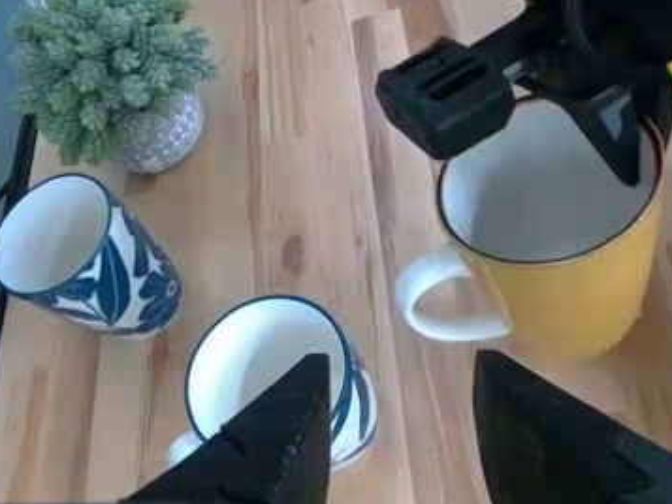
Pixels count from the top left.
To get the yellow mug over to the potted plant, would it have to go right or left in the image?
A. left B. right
A
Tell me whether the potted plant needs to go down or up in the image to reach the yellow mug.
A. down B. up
A
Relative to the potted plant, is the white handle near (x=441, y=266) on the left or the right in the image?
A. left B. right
B
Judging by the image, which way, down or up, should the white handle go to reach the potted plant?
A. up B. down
A
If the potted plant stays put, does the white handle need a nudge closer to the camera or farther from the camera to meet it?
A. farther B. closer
A
